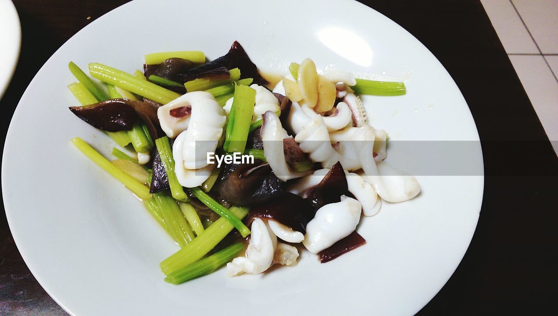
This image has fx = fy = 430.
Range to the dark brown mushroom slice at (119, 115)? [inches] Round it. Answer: 9 inches
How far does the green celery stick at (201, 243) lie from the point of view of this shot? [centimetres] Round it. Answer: 21 centimetres
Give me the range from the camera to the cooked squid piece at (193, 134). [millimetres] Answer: 207 millimetres
